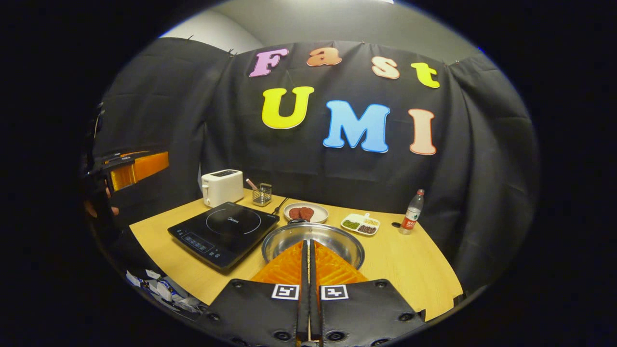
Could you tell me how far apart the spot at pixel (376, 223) and the spot at pixel (338, 126) really are? Reply in plain English.
Estimated: 60.3 centimeters.

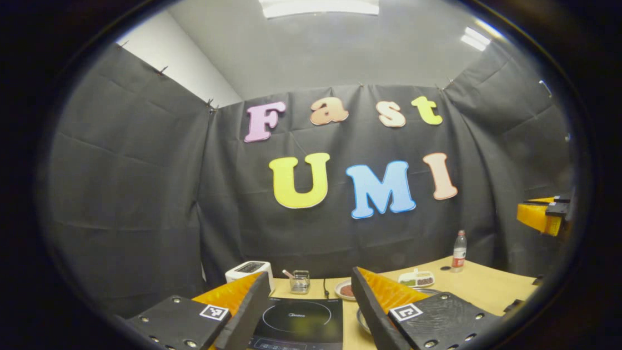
Could you tell me how far apart the spot at pixel (162, 160) and the spot at pixel (419, 131) really are? Reply in plain English.
Estimated: 166.4 centimeters.

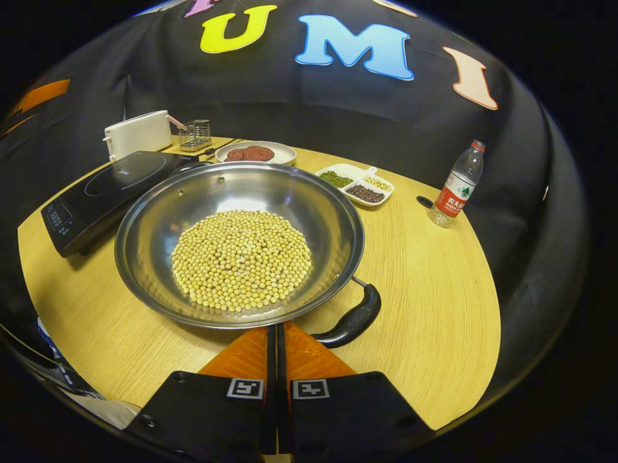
Could you tell me how far apart the spot at pixel (396, 186) and the spot at pixel (211, 118) really are? Reply in plain English.
Estimated: 71.7 centimeters.

